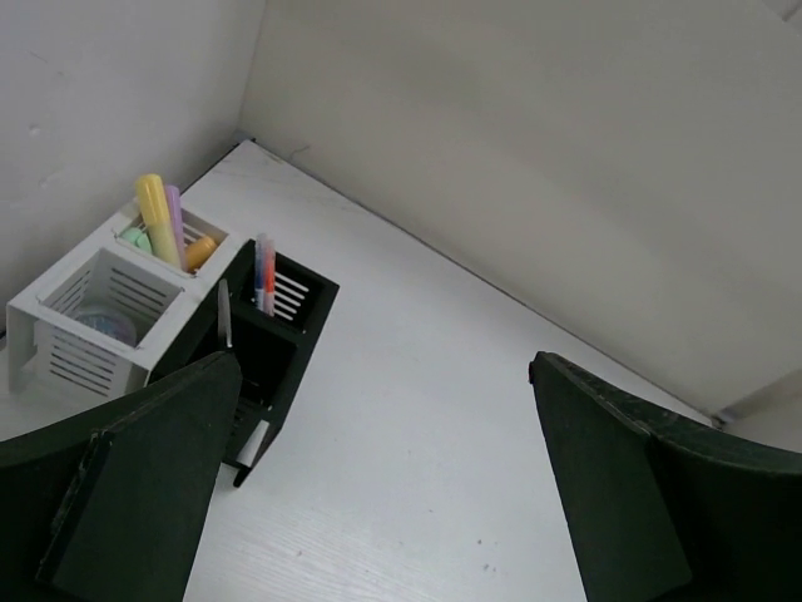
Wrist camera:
1. In this image, is the highlighter at <154, 210> less than 200 millimeters from the tips of the fingers? Yes or no?
No
